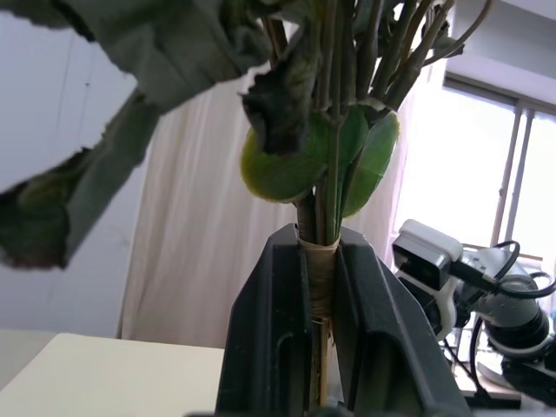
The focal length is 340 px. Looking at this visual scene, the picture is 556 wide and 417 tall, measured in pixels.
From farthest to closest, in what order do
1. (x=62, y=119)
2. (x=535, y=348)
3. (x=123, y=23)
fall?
(x=62, y=119) > (x=535, y=348) > (x=123, y=23)

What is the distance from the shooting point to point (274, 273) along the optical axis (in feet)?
0.239

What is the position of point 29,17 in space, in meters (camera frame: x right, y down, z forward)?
(-0.048, -0.038, 0.066)

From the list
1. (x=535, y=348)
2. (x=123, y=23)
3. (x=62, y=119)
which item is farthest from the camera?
(x=62, y=119)

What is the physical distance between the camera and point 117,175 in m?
0.079

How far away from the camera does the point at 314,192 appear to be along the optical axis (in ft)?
0.253

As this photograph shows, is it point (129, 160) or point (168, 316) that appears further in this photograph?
point (168, 316)

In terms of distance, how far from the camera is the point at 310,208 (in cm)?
7.9

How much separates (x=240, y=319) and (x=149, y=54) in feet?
0.176

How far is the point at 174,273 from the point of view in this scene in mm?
957

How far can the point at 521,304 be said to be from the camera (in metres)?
0.335

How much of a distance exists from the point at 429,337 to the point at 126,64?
0.259ft

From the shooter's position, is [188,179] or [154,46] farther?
[188,179]

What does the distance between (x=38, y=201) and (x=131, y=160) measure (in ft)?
0.081

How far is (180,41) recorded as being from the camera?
65 millimetres

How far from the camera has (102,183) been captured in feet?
0.260

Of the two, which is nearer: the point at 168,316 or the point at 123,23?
the point at 123,23

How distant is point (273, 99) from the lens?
66 millimetres

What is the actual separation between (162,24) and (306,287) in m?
0.058

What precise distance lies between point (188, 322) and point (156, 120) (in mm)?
983

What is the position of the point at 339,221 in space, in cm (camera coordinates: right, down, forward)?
(1.4, 0.2, 8.0)

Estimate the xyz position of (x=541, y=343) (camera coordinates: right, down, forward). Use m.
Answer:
(0.273, 0.137, 0.350)

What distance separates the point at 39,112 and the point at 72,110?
7.5 centimetres
